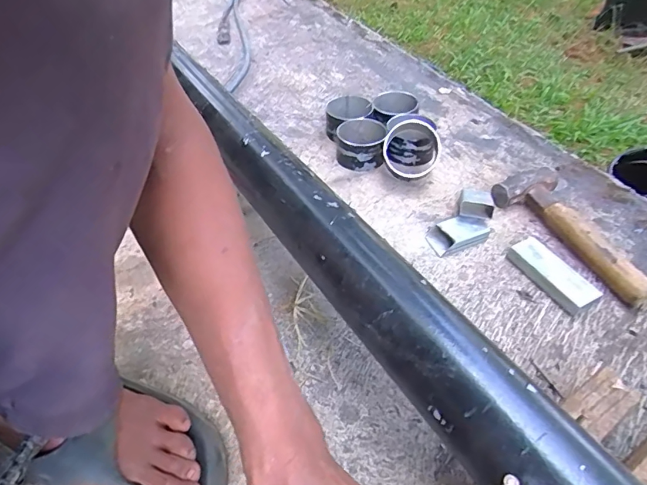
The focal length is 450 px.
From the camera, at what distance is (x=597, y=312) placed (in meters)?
0.470

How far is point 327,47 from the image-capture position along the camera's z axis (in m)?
0.950

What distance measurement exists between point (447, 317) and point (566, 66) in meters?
1.903

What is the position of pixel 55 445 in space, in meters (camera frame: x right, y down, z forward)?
(-0.195, 0.147, 0.328)

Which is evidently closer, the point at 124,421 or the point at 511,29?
the point at 124,421

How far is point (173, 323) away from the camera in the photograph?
1.578 ft

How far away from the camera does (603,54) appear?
174.3 centimetres

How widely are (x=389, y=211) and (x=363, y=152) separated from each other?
0.330 ft

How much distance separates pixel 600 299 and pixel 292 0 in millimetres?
1045

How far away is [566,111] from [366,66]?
2.928ft

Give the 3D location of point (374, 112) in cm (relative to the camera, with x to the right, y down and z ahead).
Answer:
(7.8, -20.1, 69.8)

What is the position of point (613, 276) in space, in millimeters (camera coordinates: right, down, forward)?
(307, 36, 478)

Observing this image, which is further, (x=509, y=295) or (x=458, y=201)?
(x=458, y=201)

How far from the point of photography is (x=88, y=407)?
28.0 centimetres

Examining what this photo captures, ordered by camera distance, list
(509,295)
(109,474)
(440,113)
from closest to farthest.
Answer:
1. (109,474)
2. (509,295)
3. (440,113)

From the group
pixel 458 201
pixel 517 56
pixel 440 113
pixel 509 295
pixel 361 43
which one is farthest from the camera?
pixel 517 56

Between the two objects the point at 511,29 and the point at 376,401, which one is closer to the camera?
the point at 376,401

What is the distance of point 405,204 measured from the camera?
60.4 cm

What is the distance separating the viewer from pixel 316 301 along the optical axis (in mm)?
487

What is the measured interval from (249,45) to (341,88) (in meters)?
0.275

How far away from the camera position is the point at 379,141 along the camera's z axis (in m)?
0.633

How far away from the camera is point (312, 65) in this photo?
0.922m

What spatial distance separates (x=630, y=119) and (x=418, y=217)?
126.0 cm
